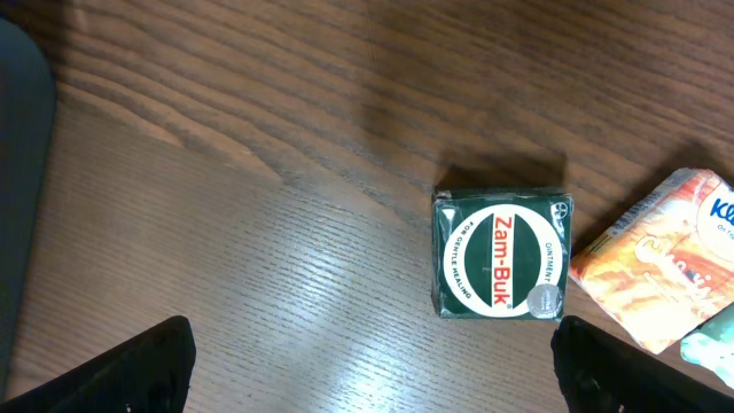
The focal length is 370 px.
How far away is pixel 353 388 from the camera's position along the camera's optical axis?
0.740 ft

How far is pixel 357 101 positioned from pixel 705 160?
17.4 cm

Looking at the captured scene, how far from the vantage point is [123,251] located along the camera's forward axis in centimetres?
22.5

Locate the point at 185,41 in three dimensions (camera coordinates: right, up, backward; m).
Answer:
(-0.098, 0.088, -0.196)

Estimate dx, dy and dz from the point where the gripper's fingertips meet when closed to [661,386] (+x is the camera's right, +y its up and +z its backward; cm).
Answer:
(5.0, 0.4, 3.3)

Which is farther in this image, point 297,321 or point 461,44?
point 297,321

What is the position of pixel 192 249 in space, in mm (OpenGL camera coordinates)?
(-105, -25, -219)

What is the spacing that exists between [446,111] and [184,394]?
0.160m

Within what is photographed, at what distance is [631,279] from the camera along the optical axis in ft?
0.555

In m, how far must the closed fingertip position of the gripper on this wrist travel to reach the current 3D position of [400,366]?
0.139

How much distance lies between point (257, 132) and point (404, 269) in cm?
11.0

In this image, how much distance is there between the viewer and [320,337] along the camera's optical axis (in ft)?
0.726

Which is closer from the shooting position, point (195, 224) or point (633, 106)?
point (633, 106)

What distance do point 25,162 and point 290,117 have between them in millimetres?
148

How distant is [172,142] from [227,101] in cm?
4.1

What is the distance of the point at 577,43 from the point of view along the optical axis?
0.578ft

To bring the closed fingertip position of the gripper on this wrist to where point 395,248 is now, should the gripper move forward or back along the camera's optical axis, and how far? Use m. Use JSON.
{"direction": "forward", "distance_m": 0.110}

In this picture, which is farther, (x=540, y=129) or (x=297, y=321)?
(x=297, y=321)

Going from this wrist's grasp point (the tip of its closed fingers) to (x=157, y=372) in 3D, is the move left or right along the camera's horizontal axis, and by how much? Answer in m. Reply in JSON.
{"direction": "left", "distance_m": 0.048}

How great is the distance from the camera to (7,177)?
19.3 centimetres

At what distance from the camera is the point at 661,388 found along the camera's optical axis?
6.2 cm

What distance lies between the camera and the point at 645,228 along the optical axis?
16.6 cm

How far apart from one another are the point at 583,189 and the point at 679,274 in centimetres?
5.5

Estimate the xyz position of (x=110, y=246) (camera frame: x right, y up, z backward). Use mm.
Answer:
(-158, -24, -225)

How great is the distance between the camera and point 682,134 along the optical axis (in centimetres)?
17.9
